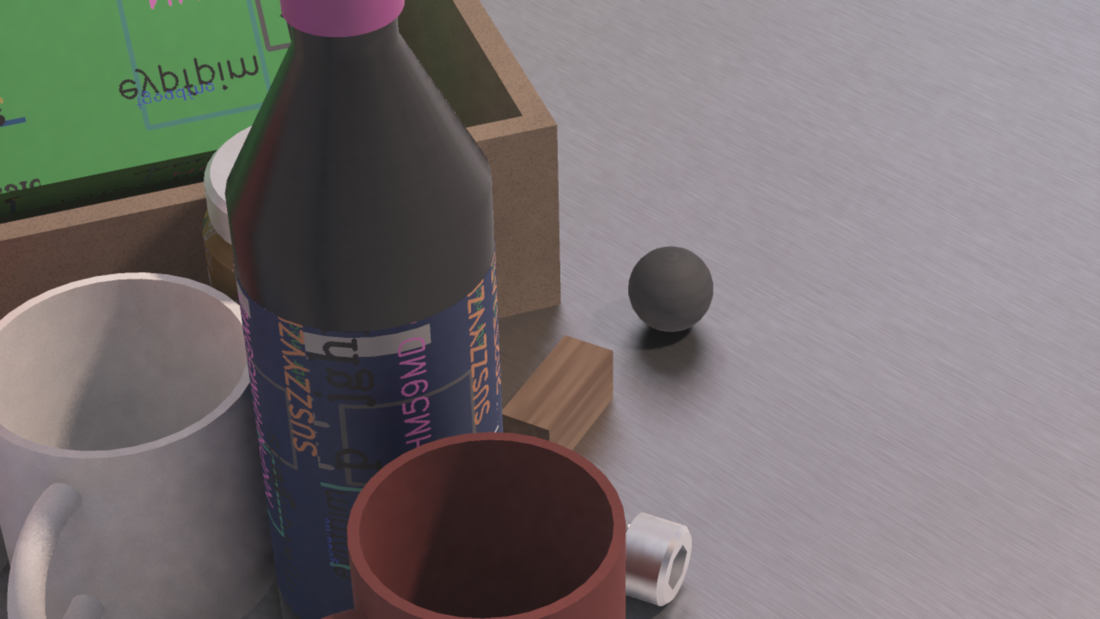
The range from the camera to the ball at (670, 289) is 742 millimetres.
When the block at (563, 394) and pixel (308, 420) are compared by camera distance, the farther is the block at (563, 394).
In the depth comparison of pixel (443, 609) and pixel (565, 135), the closer one is pixel (443, 609).
The picture puts pixel (312, 394) at a depth of 576 millimetres.
Pixel (424, 287) is at a depth of 557 millimetres.
The scene depth at pixel (485, 181) is 568 millimetres.
The 3D distance between the ball at (670, 289) and pixel (443, 609) comes to 170 millimetres.
